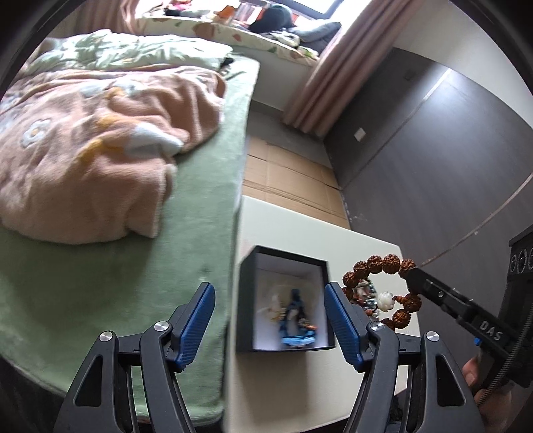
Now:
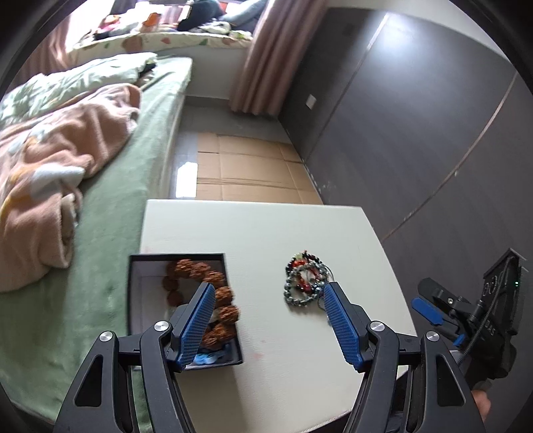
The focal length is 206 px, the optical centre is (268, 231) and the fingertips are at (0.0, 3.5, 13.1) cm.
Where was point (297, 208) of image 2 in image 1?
[346, 232]
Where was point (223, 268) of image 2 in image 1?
[323, 274]
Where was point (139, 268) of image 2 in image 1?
[258, 260]
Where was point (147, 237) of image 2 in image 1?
[245, 231]
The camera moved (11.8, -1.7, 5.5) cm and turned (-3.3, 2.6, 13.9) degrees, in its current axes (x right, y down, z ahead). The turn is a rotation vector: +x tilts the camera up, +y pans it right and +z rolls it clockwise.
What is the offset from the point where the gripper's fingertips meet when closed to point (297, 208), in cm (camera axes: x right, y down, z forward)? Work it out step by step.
In image 1: (346, 232)
Lens distortion: too large to triangulate
Depth ≈ 37.8 cm
Right of the camera ≈ 5.5 cm
Down from the camera ≈ -4.2 cm
Offset = (right, down, depth) - fingertips = (5.5, -4.2, 37.8) - (0.0, 3.5, 13.1) = (5.5, -7.7, 24.7) cm
If I closed now, would that point be between the fingertips? no
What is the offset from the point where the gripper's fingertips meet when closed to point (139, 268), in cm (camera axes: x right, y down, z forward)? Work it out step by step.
In image 1: (258, 260)
Lens distortion: too large to triangulate
Depth ≈ 18.3 cm
Right of the camera ≈ -13.6 cm
Down from the camera ≈ 3.9 cm
Offset = (right, down, depth) - fingertips = (-13.6, 3.9, 18.3) - (0.0, 3.5, 13.1) = (-13.6, 0.4, 5.2) cm
If I closed now, would that point be between the fingertips? no
